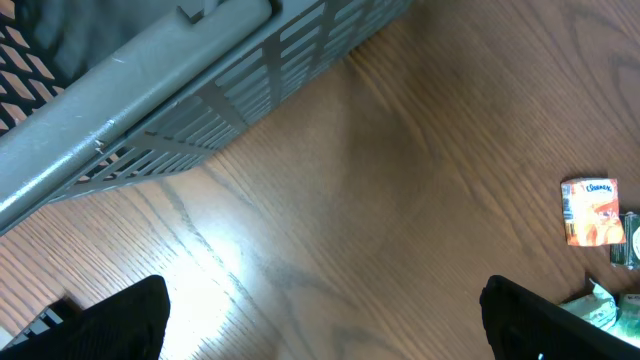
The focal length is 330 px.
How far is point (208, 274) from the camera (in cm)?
34.7
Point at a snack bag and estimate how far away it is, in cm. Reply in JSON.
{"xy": [590, 194], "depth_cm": 35.5}
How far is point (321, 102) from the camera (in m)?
0.36
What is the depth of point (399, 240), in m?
0.37
